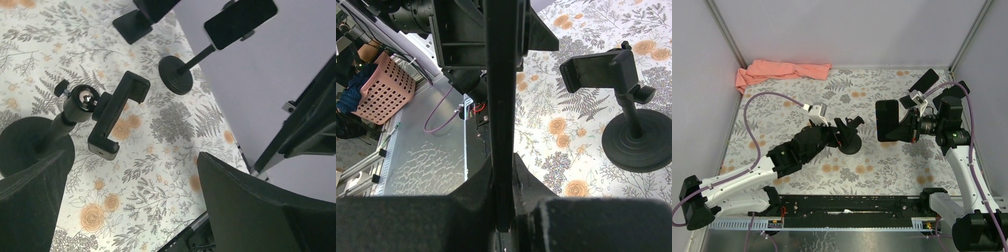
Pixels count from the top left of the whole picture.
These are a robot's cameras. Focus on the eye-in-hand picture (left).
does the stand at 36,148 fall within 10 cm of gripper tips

no

